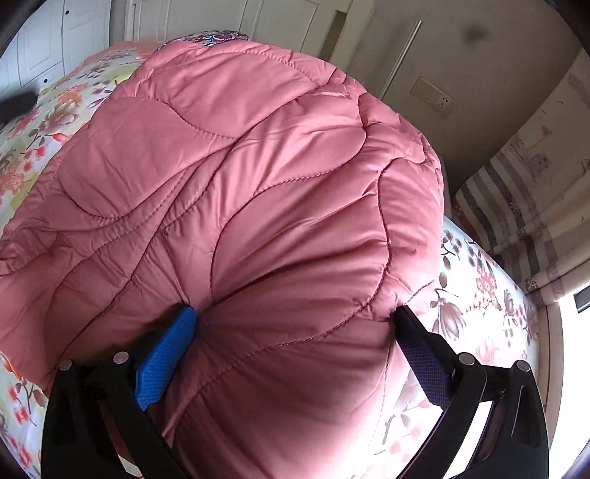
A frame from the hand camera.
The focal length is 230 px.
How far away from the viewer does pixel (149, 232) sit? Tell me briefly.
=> From where the picture was taken, pixel (149, 232) is about 0.097 m away.
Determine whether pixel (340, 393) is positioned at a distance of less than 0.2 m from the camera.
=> yes
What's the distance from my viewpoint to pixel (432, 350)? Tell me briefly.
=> The estimated depth of pixel (432, 350) from the camera is 0.069 m.
